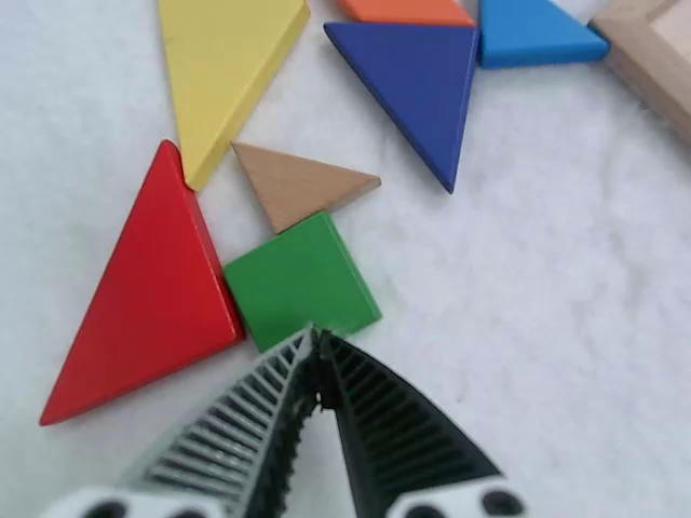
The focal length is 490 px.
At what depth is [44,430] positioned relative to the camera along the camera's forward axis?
0.14 m

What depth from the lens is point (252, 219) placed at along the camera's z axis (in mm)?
142

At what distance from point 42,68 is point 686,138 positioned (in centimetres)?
19.6

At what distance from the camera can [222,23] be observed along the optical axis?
144 millimetres

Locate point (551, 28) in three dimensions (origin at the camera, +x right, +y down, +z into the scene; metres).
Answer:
(0.053, -0.060, 0.127)

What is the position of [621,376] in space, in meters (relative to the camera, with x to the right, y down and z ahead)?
(0.066, 0.028, 0.118)

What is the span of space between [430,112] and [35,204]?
0.417 feet

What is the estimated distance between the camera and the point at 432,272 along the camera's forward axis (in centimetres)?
13.0

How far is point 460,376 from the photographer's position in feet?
0.41

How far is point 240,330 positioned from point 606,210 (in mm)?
100

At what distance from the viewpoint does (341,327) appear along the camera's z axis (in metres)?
0.12

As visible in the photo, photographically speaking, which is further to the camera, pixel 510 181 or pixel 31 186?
pixel 31 186

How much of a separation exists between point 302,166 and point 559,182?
68 millimetres

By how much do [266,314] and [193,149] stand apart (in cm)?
5.3

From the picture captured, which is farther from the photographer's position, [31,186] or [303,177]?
[31,186]

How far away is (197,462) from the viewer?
8.2cm

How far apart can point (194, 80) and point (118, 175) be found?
3.9cm

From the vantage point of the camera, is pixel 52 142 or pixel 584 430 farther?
pixel 52 142

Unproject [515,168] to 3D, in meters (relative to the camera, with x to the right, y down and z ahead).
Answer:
(0.045, -0.024, 0.130)

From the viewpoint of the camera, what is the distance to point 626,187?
0.12 metres

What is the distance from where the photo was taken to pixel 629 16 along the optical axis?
5.15 inches
